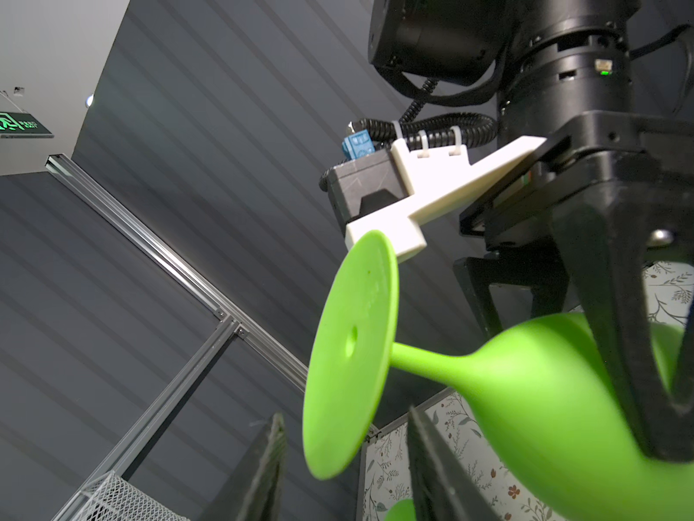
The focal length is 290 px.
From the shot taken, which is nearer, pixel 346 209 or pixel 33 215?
pixel 346 209

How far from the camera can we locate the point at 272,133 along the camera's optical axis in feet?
1.82

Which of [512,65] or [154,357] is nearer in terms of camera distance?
[512,65]

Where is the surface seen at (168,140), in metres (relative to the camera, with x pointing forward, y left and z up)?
(0.587, 0.363, 0.228)

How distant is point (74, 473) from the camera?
377 mm

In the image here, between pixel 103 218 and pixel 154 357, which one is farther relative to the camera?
pixel 103 218

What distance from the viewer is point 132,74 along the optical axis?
1.796 feet

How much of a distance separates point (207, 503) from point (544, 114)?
0.62m

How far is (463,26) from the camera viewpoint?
0.13 m

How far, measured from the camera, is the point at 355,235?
4.76 inches

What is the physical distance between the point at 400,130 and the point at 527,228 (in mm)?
73

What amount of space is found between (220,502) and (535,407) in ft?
0.31

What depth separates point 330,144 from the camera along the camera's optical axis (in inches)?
21.58

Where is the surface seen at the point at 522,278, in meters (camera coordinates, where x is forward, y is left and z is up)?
(0.160, -0.096, -0.009)

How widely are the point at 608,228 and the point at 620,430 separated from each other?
0.06 metres

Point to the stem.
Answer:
(429,361)

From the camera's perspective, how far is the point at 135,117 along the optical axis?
1.899 ft

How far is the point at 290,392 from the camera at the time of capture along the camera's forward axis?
0.72 meters
